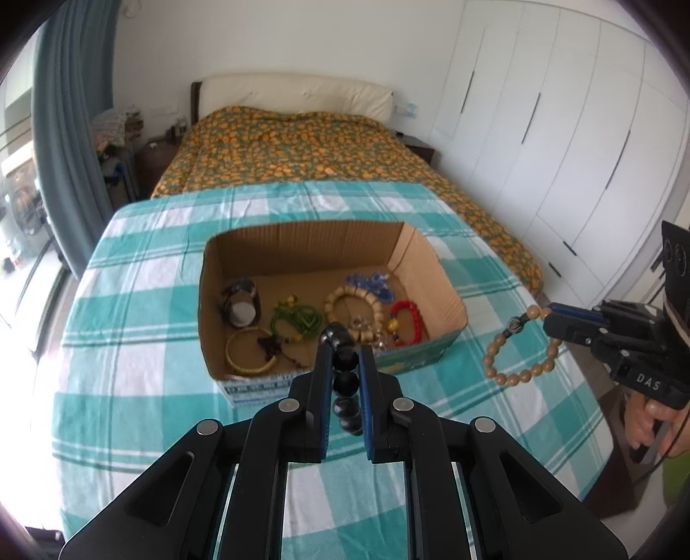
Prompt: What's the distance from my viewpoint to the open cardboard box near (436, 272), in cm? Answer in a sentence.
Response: That's 34.9 centimeters.

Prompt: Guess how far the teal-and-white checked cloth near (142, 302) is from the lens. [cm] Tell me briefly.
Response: About 32.1 centimeters from the camera.

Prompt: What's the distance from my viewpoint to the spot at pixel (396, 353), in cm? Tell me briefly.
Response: Approximately 25.1 centimeters.

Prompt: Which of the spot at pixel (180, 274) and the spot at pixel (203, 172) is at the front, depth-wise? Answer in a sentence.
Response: It looks like the spot at pixel (180, 274) is nearer.

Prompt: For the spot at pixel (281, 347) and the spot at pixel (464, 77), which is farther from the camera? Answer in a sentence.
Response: The more distant is the spot at pixel (464, 77).

